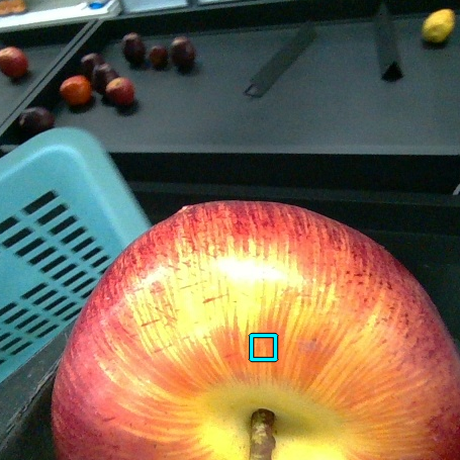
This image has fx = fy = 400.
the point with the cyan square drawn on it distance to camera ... 58 mm
